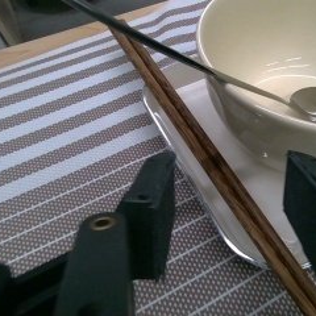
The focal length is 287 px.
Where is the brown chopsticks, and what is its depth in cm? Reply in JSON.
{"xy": [212, 158], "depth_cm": 14.4}
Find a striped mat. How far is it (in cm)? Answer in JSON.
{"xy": [20, 144], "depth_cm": 18.4}
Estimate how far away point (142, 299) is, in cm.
13.0
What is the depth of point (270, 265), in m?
0.116
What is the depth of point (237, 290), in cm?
13.0
